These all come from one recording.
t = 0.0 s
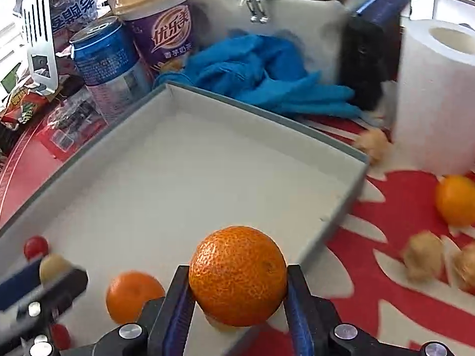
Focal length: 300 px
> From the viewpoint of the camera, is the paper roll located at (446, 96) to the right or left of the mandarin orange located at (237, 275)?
Right.
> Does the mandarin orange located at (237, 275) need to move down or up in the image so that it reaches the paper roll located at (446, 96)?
Up.
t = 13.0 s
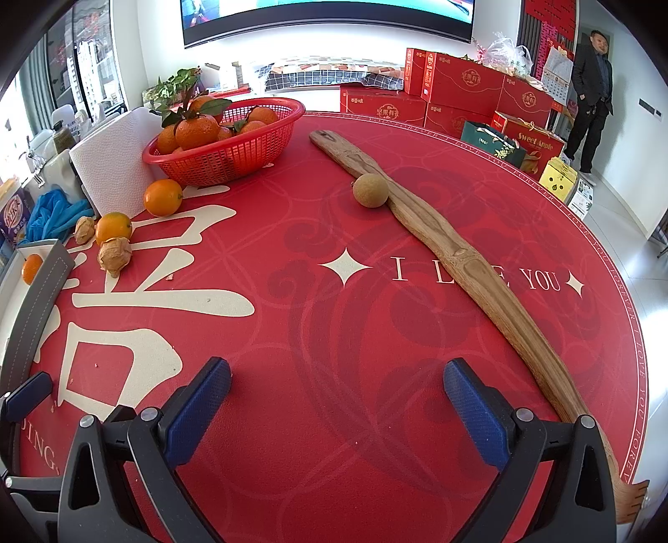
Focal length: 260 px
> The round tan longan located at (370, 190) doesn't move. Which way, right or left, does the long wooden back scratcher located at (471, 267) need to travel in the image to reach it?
Left.
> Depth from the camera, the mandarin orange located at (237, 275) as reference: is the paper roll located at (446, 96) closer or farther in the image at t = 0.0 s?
Farther.
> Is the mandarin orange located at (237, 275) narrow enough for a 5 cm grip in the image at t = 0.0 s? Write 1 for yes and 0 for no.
1
